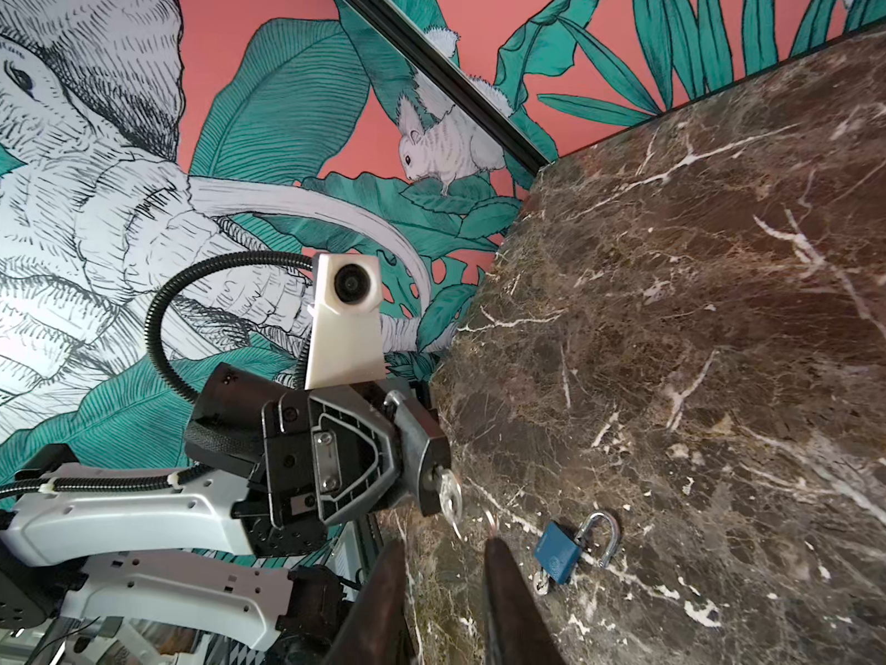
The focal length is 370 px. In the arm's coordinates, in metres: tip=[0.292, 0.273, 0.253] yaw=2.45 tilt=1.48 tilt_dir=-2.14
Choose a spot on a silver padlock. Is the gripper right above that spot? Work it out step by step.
Silver padlock: pixel (431, 455)
Where the gripper would land: below the picture
Error right in the picture ≈ -0.007 m
Error up in the picture ≈ 0.037 m
Picture right, in the arm's axes = (cos(yaw), sin(yaw)) = (cos(2.45), sin(2.45)) = (-0.770, 0.638)
Picture up, in the arm's axes = (-sin(yaw), cos(yaw)) = (-0.638, -0.770)
Move = error right × picture right + error up × picture up = -0.007 × (-0.770, 0.638) + 0.037 × (-0.638, -0.770) = (-0.018, -0.033) m
New position = tip + move = (0.292, 0.273) + (-0.018, -0.033) = (0.274, 0.240) m
Length of the move = √((-0.018)² + (-0.033)²) = 0.038 m
Lined up (within 0.02 m)? 0.038 ≥ 0.02, so no
